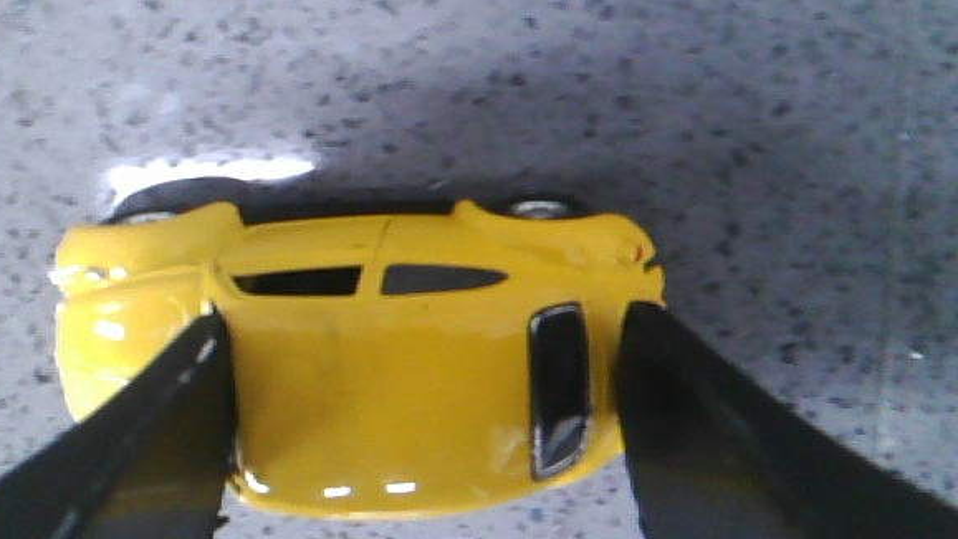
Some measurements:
In the end effector's own frame, reaching the yellow beetle at (422, 357) takes a move of 0.3 cm left, 0.3 cm up and 0.1 cm back.
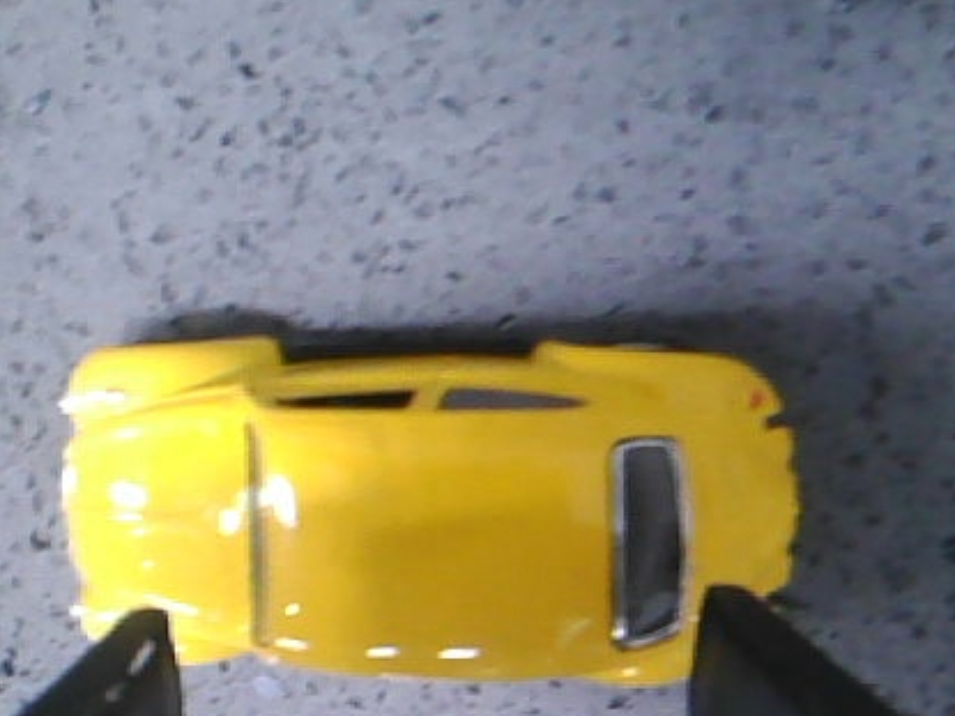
In the end effector's own frame, reaching the yellow beetle at (465, 516) takes a move of 0.1 cm right, 0.7 cm up and 2.4 cm forward.
